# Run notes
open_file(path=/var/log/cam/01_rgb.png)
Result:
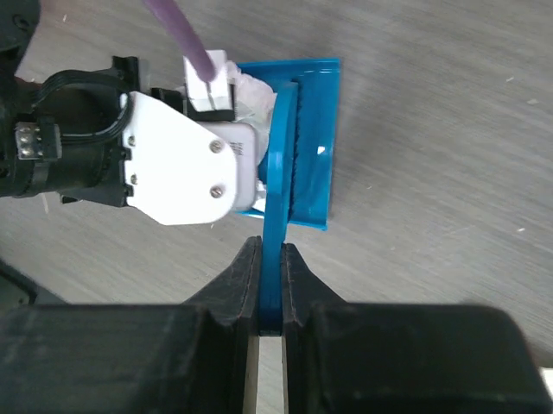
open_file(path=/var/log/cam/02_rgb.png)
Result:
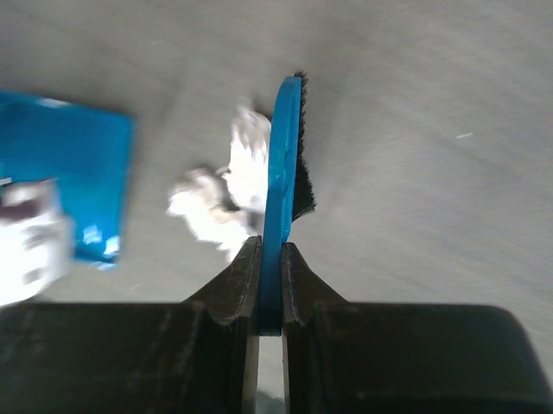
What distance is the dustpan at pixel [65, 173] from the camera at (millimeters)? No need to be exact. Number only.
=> 261
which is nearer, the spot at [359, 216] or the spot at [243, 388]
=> spot at [243, 388]
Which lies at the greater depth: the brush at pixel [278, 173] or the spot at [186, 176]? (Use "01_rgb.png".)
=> spot at [186, 176]
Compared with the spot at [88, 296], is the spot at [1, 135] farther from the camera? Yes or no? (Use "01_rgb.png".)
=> no
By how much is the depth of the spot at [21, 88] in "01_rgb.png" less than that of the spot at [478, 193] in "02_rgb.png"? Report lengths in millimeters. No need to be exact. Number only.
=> 97
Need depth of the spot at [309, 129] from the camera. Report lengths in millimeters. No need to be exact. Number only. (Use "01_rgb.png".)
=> 262
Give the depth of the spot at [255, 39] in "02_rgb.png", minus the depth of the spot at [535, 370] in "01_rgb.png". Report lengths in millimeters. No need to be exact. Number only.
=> 188
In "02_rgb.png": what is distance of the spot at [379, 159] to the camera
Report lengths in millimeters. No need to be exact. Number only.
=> 241
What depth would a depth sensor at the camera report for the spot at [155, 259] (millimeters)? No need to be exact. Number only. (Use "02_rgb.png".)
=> 285
